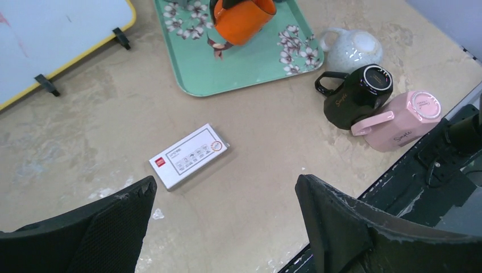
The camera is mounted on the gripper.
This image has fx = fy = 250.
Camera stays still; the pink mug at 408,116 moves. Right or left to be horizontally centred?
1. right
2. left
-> 2
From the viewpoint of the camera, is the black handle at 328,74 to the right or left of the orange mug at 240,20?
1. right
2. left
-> 1
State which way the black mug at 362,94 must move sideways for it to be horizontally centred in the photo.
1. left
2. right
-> 1
